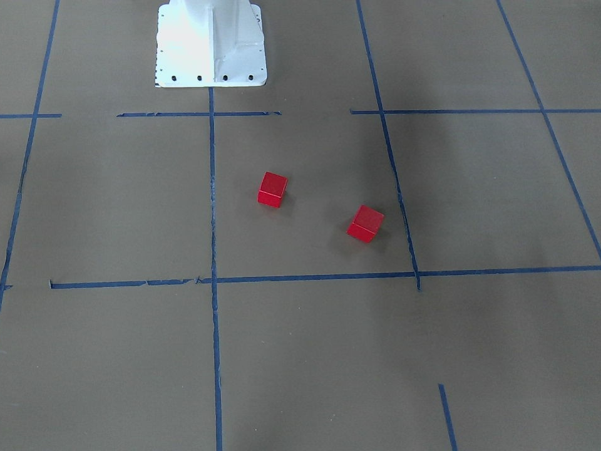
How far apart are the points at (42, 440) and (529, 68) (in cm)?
136.6
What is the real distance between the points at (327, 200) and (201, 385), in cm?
44.8
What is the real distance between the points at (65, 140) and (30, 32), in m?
0.345
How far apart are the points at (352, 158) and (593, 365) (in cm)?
59.9
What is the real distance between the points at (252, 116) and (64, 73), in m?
0.457
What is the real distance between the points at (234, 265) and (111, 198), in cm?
29.3
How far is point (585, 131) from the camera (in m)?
1.027
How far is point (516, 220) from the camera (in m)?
0.922
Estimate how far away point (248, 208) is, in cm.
90.3
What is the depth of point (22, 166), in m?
0.920
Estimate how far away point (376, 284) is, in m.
0.845
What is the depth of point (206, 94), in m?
1.016
